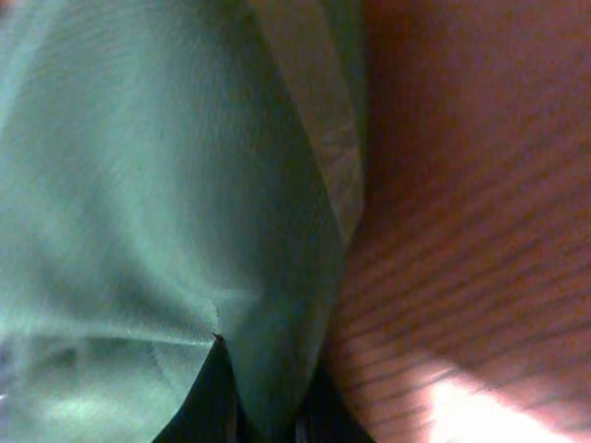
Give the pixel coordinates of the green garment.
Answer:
[149,211]

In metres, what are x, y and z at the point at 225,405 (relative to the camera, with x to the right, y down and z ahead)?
(-0.011, 0.029, 0.062)

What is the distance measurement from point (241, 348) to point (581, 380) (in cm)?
6.0

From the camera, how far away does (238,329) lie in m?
0.076

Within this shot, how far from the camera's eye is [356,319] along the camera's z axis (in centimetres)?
10.0

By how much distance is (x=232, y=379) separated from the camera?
0.069 metres

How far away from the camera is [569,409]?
0.247 ft

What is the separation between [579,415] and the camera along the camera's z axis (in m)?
0.075

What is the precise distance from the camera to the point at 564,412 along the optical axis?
76mm

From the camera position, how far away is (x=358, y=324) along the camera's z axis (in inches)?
3.91

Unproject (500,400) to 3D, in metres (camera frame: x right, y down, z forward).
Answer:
(0.041, 0.036, 0.082)

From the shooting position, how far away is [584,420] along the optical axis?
0.244ft
